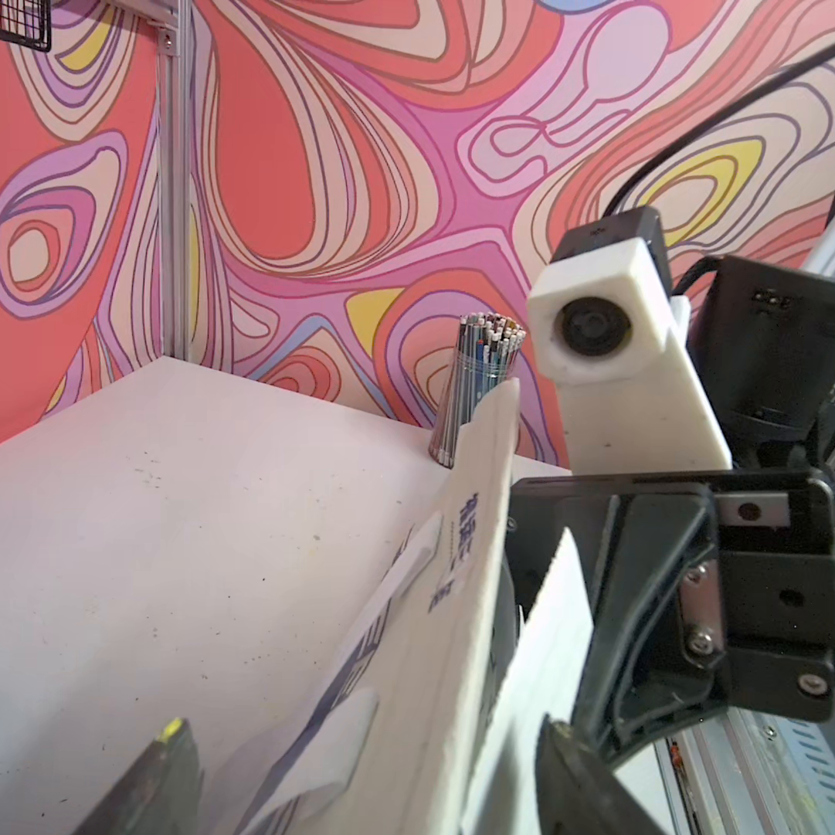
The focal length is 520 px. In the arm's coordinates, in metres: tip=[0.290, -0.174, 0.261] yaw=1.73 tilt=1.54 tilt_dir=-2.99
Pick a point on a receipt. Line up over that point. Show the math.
Receipt: pixel (551, 643)
Spot straight below the gripper: below the image
Error right in the image ~ 0.044 m
Error up in the image ~ 0.025 m
Image right, in the arm's axes = (cos(yaw), sin(yaw)) = (cos(1.73), sin(1.73)) = (-0.159, 0.987)
Image up, in the arm's axes = (-sin(yaw), cos(yaw)) = (-0.987, -0.159)
Move = error right * image right + error up * image up = 0.044 * (-0.159, 0.987) + 0.025 * (-0.987, -0.159) = (-0.032, 0.039) m
New position = tip + move = (0.290, -0.174) + (-0.032, 0.039) = (0.258, -0.135) m
Length of the move = sqrt((-0.032)**2 + 0.039**2) = 0.050 m
Already lined up (within 0.02 m)? 0.050 >= 0.02, so no
